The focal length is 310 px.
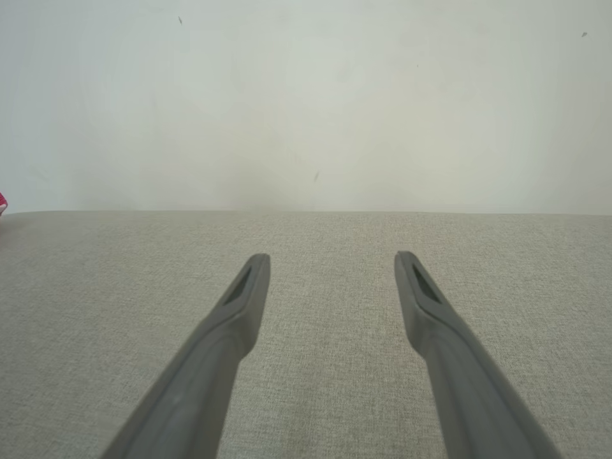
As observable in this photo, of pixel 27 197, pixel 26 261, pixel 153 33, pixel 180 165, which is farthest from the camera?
pixel 27 197

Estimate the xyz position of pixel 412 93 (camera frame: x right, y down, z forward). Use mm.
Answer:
(160, -204, 465)

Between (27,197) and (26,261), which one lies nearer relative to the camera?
(26,261)

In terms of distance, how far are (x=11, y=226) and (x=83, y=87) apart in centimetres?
27.4

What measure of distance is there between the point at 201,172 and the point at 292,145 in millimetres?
183

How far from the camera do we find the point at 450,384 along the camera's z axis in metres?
0.061

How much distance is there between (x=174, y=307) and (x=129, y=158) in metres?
0.483

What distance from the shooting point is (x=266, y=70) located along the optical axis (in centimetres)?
50.4

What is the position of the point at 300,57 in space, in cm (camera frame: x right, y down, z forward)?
(-0.6, -25.5, 48.6)

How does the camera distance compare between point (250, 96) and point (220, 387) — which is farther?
point (250, 96)

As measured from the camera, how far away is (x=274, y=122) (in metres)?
0.536

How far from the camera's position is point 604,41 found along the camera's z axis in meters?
0.377

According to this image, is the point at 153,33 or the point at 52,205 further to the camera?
the point at 52,205

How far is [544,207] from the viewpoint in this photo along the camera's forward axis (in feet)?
1.565

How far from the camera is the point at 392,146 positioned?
50.4cm

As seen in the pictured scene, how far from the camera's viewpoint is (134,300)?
26.3 cm

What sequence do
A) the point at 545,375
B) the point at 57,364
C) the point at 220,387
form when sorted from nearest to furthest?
the point at 220,387
the point at 545,375
the point at 57,364

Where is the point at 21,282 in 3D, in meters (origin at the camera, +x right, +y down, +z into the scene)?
(-0.264, 0.050, 0.310)

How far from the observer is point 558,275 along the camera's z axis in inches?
9.20

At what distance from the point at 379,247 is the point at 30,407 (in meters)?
0.275

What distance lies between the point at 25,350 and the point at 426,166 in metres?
0.516

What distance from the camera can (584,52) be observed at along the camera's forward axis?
1.272 ft

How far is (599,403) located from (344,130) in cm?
46.2
